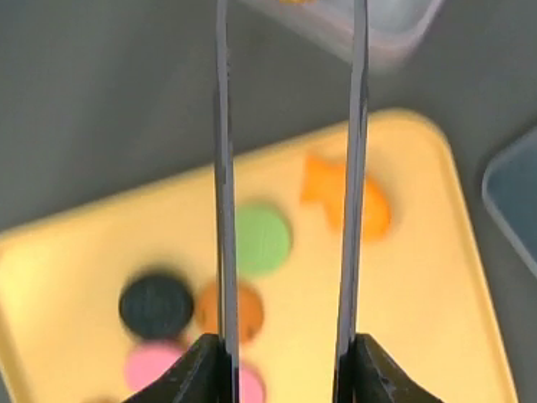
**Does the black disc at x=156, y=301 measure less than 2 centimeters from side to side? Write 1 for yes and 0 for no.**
0

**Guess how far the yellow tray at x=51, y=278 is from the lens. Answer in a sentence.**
I'd estimate 35.9 centimeters.

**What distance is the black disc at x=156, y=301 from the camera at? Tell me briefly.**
34.5 centimeters.

